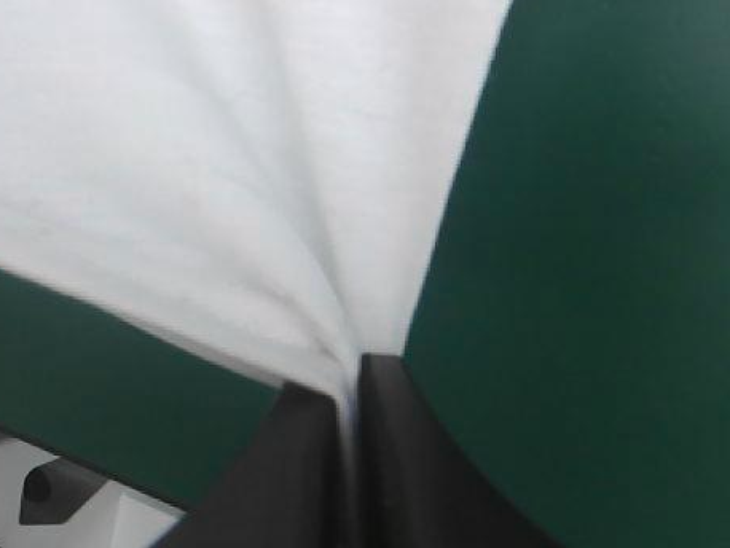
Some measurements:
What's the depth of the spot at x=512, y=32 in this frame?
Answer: 154mm.
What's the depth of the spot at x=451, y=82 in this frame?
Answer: 160mm.
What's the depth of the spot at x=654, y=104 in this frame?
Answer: 154mm.
